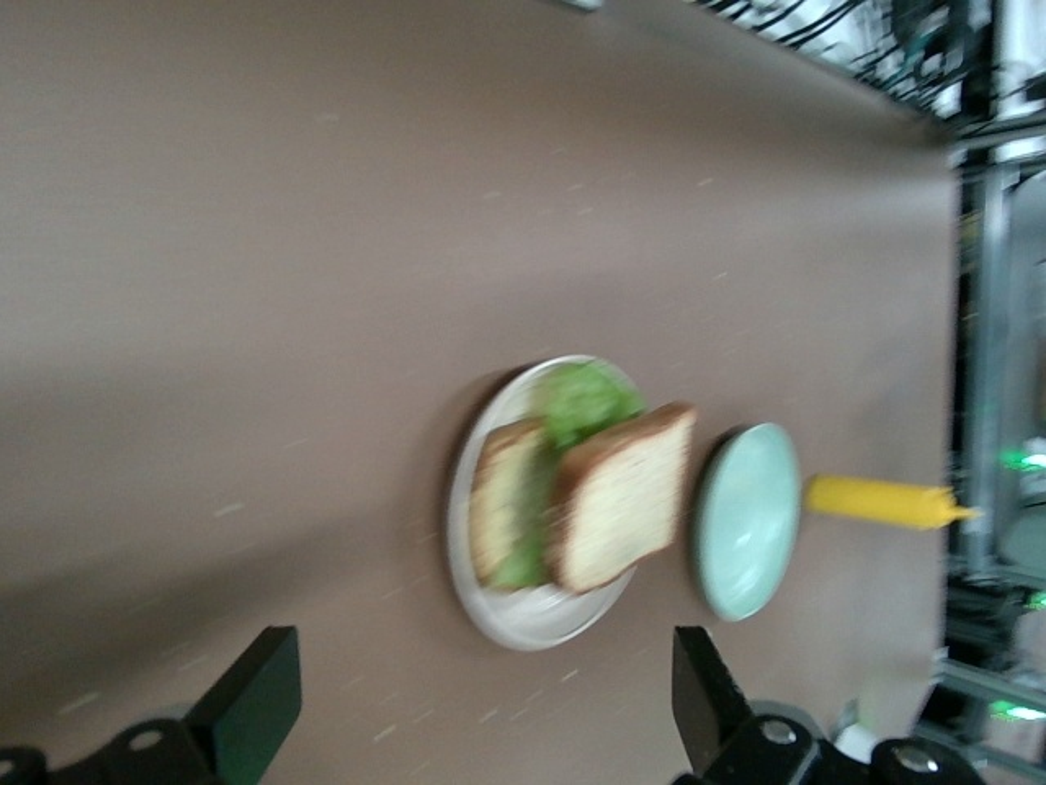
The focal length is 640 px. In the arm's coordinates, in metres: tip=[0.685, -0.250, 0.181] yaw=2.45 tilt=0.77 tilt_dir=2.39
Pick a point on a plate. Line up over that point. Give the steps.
Plate: at (527, 625)
Going straight down, the gripper lands at: (233, 500)
Offset right in the picture ≈ 0.176 m
Offset up in the picture ≈ -0.122 m
Picture right, in the arm's axes = (cos(yaw), sin(yaw)) = (cos(2.45), sin(2.45)) = (-0.770, 0.638)
Picture up, in the arm's axes = (-sin(yaw), cos(yaw)) = (-0.638, -0.770)
Move = offset right × picture right + offset up × picture up = 0.176 × (-0.770, 0.638) + (-0.122) × (-0.638, -0.770) = (-0.058, 0.206) m
Goal = tip + move = (0.685, -0.250) + (-0.058, 0.206) = (0.627, -0.044) m
Distance to move = √((-0.058)² + 0.206²) = 0.214 m
Lined up to begin with (within 0.02 m)? 0.214 ≥ 0.02, so no
